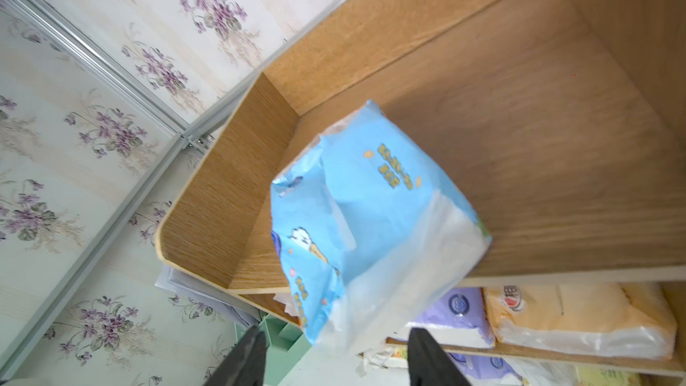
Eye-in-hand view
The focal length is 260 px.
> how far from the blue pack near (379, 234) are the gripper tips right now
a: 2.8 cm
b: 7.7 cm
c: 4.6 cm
c: 4.6 cm
